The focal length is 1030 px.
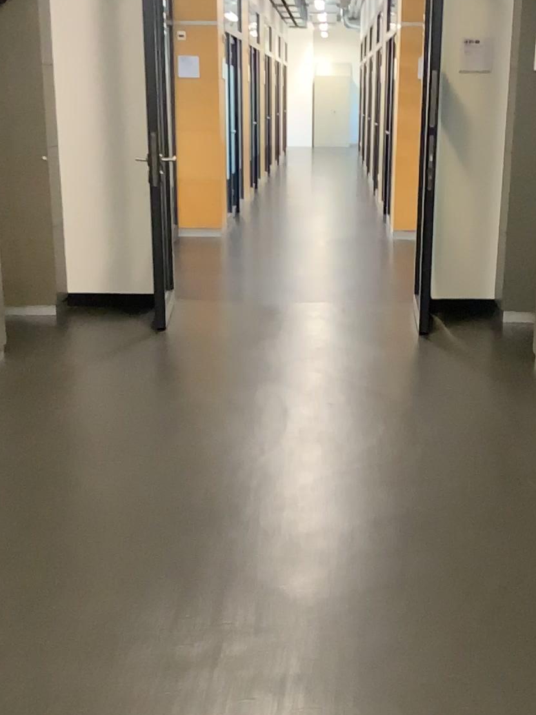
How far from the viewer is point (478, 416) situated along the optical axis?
471cm

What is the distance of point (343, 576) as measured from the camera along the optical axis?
3.17m

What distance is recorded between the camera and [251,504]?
3.74 m

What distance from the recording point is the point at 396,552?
11.0ft

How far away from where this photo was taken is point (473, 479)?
3.96m

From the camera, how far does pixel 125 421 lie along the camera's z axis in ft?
15.3

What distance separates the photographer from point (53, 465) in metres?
4.14

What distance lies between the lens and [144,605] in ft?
9.83

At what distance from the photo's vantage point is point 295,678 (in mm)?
2617
